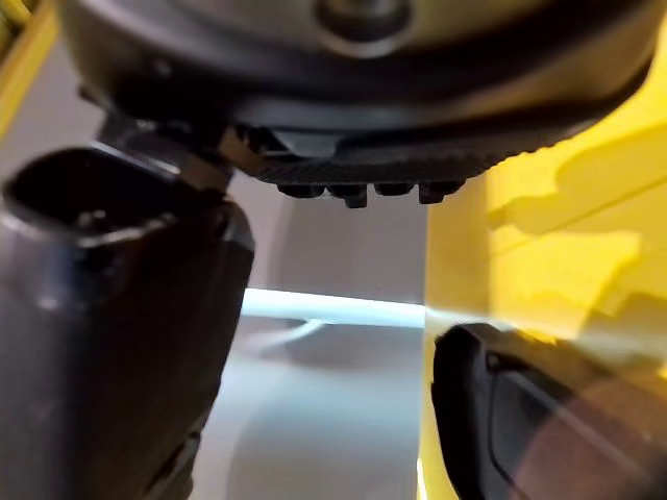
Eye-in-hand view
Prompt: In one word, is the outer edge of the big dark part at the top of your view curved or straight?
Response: Curved

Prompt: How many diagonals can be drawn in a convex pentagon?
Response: A convex pentagon has five diagonals.

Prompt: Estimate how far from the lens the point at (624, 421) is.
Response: Approximately 114mm

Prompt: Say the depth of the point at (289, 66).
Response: Approximately 44mm

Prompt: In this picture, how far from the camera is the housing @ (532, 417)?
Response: Approximately 167mm

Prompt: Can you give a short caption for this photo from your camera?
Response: Dark gripper parts hang over a grey surface crossed by a bright strip of light, with a bright yellow area to the right.

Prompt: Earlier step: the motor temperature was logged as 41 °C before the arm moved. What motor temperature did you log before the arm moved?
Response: It was 41 °C.

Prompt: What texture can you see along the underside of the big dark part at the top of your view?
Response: It has a row of fine ridges, with small dark blocks sticking out below them.

